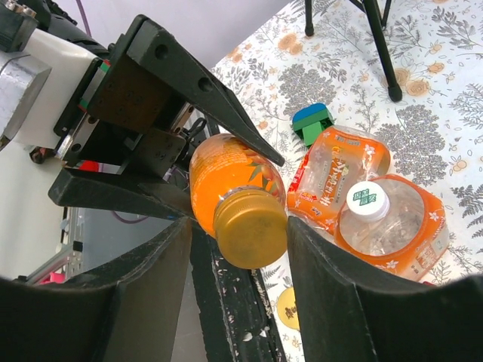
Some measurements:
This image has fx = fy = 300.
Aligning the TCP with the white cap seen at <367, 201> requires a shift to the right.
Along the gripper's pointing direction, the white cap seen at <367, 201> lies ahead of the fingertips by 0.057 m.
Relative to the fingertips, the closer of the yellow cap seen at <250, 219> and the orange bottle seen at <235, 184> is the yellow cap.
